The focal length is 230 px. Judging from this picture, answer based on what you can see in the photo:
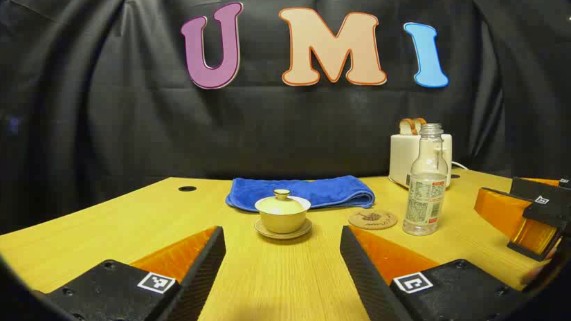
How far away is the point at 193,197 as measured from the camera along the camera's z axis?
524mm

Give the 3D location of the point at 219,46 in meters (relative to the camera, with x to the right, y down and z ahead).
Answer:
(-0.217, -0.417, 0.610)

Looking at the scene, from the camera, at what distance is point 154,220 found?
0.35 m

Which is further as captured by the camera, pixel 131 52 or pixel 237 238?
pixel 131 52

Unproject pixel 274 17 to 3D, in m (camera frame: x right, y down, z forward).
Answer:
(-0.036, -0.536, 0.593)

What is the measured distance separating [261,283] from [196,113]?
619 millimetres

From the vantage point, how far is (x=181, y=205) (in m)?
0.46

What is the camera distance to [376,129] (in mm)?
669

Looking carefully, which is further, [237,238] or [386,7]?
[386,7]

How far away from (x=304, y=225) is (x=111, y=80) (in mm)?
811

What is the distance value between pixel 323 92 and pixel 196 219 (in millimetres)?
531

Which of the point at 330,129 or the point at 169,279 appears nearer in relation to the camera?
the point at 169,279

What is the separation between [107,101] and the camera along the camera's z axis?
0.57 m

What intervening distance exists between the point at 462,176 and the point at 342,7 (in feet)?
2.60

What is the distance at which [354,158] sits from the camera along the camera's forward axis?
0.70 metres

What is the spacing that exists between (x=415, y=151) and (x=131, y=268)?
55.8cm

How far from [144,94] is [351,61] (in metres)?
0.72

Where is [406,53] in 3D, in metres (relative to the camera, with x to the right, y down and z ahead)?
(0.437, -0.415, 0.613)

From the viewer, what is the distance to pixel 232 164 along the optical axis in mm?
708

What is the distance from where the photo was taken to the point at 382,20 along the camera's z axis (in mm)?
592

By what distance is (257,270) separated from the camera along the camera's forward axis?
0.23 meters

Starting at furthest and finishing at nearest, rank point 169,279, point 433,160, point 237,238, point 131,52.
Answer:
point 131,52 → point 237,238 → point 433,160 → point 169,279

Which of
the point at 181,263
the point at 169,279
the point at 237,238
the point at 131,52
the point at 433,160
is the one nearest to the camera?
the point at 169,279
